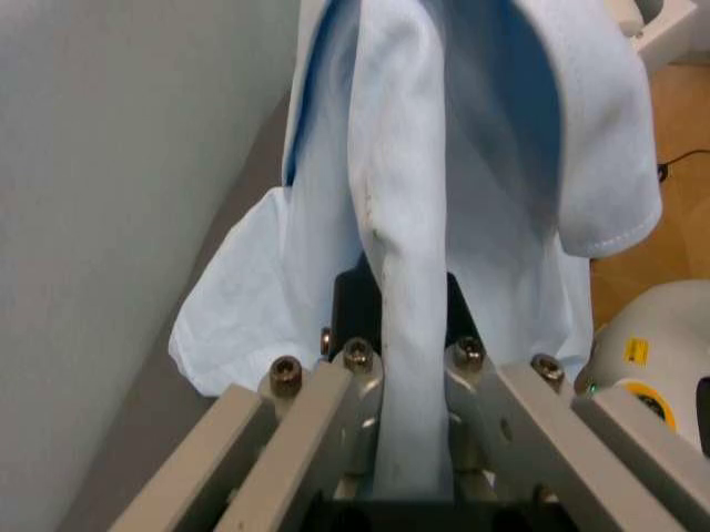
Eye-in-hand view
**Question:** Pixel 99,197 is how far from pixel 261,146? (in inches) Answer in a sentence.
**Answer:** My estimate is 12.6 inches.

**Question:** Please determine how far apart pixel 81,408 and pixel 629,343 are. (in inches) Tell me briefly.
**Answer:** 33.3 inches or so.

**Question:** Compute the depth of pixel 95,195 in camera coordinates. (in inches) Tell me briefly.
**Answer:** Roughly 19.1 inches.

